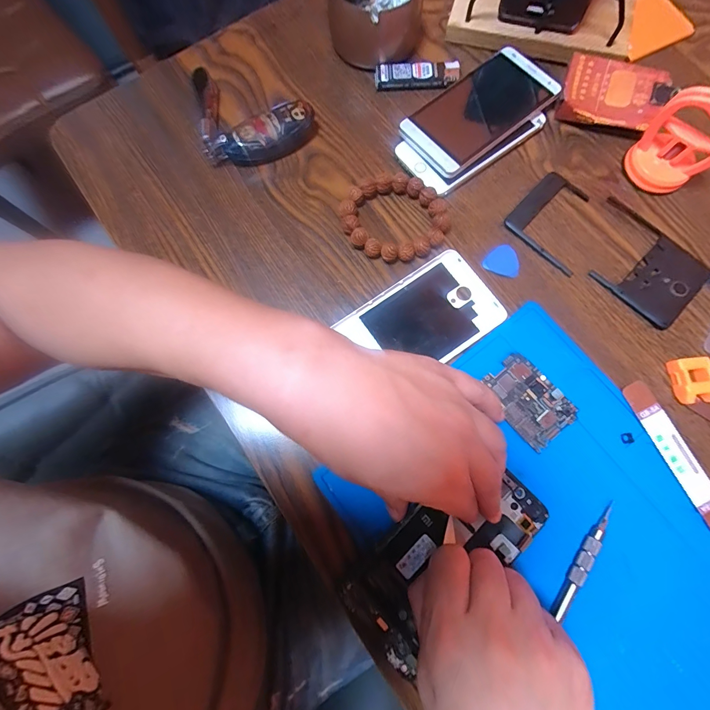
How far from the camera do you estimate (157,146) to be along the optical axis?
12.65 inches

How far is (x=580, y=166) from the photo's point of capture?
1.022 ft

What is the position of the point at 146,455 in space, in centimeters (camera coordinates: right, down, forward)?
(-31.0, 15.0, 50.4)

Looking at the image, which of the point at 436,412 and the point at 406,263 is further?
the point at 406,263

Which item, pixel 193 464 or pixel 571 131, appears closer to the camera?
pixel 571 131

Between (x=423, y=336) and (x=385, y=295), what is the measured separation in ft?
0.15

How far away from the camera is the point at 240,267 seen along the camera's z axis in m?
0.30

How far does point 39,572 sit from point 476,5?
1.929 feet

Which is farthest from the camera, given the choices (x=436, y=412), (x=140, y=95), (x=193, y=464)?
(x=193, y=464)

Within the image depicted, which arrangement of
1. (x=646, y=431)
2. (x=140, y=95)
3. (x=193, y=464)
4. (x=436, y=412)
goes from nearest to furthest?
(x=436, y=412) → (x=646, y=431) → (x=140, y=95) → (x=193, y=464)

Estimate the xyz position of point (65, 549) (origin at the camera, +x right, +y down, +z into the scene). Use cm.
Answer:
(-21.1, 14.2, 24.7)

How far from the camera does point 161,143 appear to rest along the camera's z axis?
1.053 ft

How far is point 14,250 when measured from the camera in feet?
0.70

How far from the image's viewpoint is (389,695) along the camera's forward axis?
17.62 inches

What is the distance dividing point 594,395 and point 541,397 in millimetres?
43

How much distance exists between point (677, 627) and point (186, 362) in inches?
14.38

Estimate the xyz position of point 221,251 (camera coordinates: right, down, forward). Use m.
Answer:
(-0.118, -0.092, 0.299)

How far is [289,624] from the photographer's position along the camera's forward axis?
414mm

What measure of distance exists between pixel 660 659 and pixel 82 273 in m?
0.45

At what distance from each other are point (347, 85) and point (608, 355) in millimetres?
349

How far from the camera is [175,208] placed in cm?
30.6

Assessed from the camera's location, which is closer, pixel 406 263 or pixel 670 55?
pixel 406 263

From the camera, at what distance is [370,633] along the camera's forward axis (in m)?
0.23
